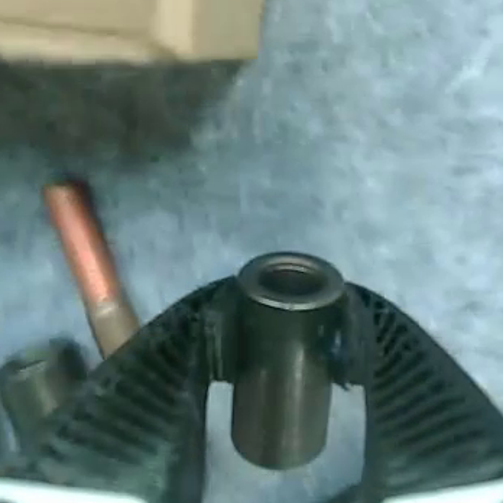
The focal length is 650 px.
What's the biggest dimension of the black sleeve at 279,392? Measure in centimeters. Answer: It's about 3.9 cm long.
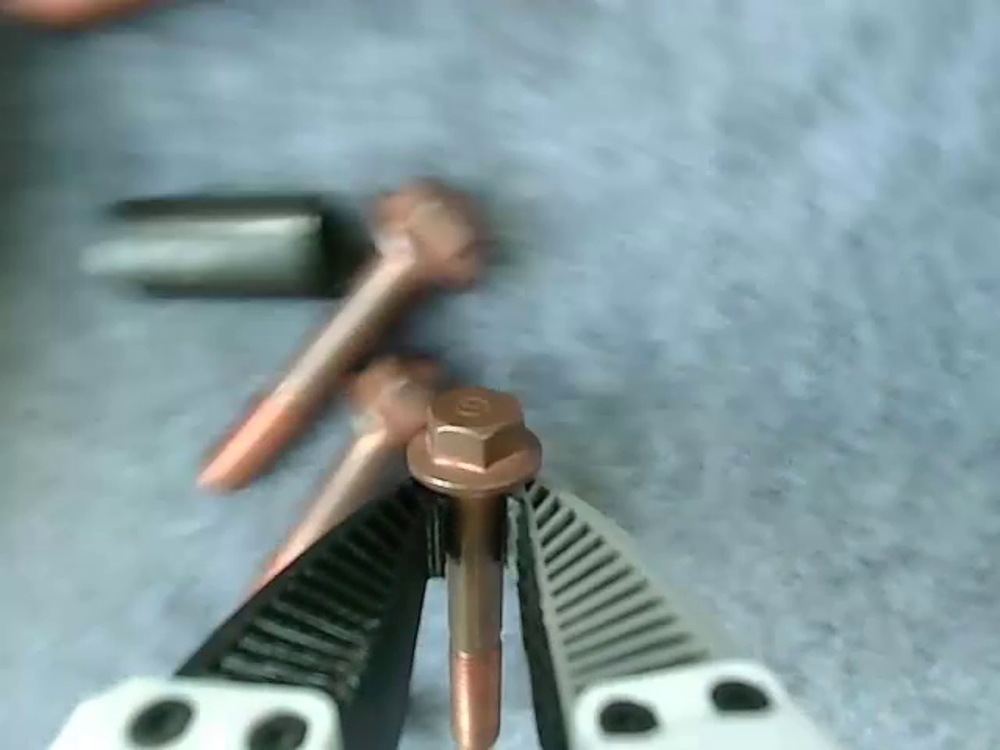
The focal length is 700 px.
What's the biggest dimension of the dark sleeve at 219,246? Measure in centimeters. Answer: It's about 5.1 cm long.
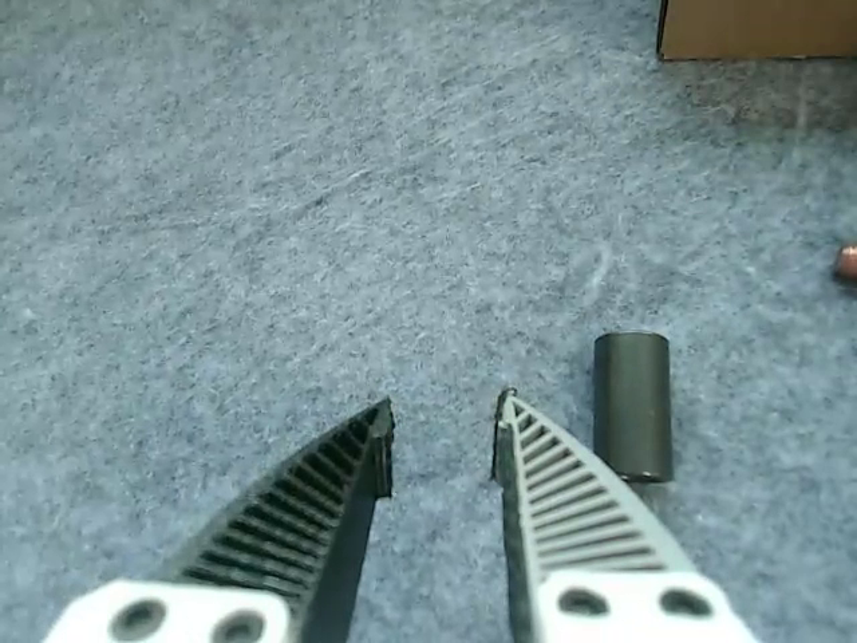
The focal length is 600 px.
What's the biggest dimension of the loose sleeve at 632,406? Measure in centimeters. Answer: It's about 3.4 cm long.
